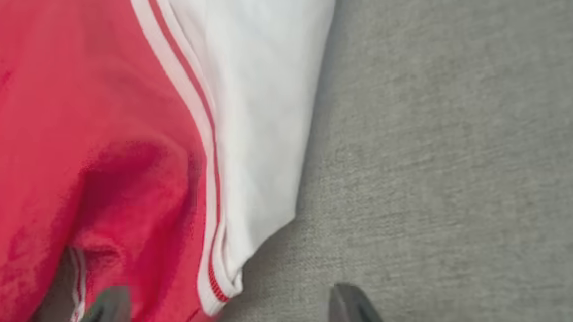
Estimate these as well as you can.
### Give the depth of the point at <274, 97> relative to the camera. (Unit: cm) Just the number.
13.8

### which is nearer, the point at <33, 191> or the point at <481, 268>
point at <481, 268>

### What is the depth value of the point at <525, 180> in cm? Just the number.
11.7

